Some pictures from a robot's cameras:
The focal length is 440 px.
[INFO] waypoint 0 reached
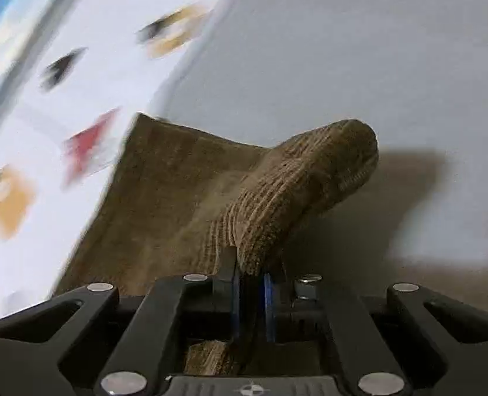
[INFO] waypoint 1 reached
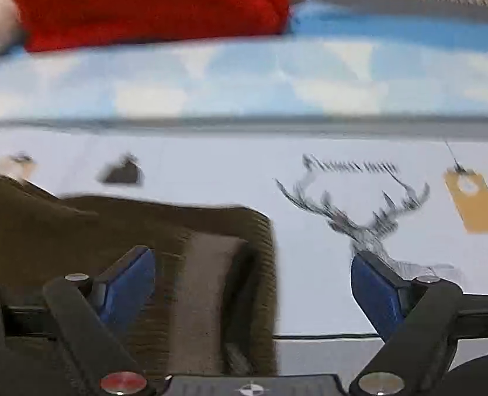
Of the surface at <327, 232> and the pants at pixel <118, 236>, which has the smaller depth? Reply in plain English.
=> Weighing the surface at <327, 232> against the pants at pixel <118, 236> for camera distance, the nearer is the pants at pixel <118, 236>.
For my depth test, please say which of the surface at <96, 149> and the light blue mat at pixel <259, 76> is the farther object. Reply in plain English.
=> Checking the surface at <96, 149> against the light blue mat at pixel <259, 76>, the farther from the camera turns out to be the light blue mat at pixel <259, 76>.
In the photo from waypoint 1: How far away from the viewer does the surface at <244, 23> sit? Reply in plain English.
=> Along the camera's viewing axis, the surface at <244, 23> is 79.7 cm out.
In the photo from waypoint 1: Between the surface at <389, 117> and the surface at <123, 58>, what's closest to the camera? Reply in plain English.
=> Of the surface at <389, 117> and the surface at <123, 58>, the shallower in depth is the surface at <389, 117>.
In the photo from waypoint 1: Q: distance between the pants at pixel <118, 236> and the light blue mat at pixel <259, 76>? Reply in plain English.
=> The distance from the pants at pixel <118, 236> to the light blue mat at pixel <259, 76> is 44.1 cm.
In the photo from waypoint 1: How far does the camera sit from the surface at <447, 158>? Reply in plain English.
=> Along the camera's viewing axis, the surface at <447, 158> is 55.2 cm out.
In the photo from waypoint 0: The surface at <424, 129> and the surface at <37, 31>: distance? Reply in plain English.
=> The surface at <424, 129> and the surface at <37, 31> are 57.9 cm apart.
